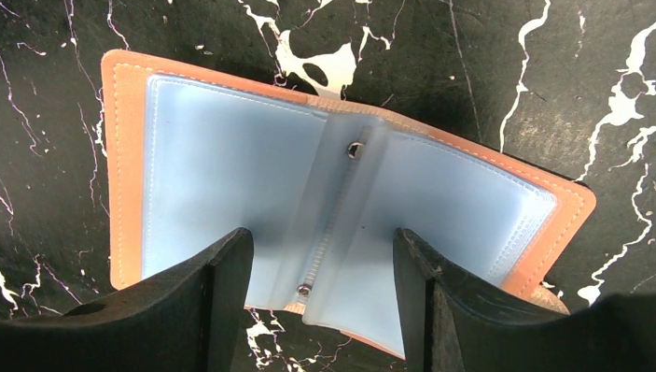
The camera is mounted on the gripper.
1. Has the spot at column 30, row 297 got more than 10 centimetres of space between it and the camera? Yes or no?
yes
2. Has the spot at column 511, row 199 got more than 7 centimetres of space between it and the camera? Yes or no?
yes
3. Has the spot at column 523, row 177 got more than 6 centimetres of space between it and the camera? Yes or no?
yes
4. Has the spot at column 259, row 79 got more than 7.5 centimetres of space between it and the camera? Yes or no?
yes
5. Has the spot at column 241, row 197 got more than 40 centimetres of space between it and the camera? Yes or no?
no
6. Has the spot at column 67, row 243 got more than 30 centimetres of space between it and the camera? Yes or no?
no
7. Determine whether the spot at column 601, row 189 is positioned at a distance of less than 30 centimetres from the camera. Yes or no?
yes
